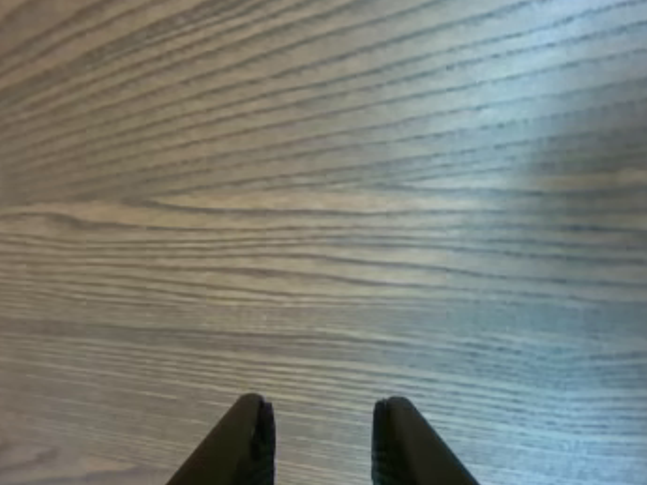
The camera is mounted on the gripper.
How much farther than the spot at pixel (327, 17) is the spot at pixel (111, 347) from the camera? I need it in cm. Approx. 10.5 cm
How much farther than the spot at pixel (584, 396) is the spot at pixel (15, 334) from the camera? I need it in cm. Approx. 13.5 cm
How much farther than the spot at pixel (621, 115) is the spot at pixel (426, 412) from the camera? I need it in cm. Approx. 6.7 cm
Along the viewing direction, how far away is the spot at pixel (492, 313)? I need it in cm. Approx. 26.2 cm
Checking: how far is the spot at pixel (327, 17) from the spot at pixel (621, 115)? I need it in cm. Approx. 12.4 cm
Can you estimate how far the spot at pixel (492, 313) is from the spot at pixel (15, 334)? I need it in cm. Approx. 30.0 cm
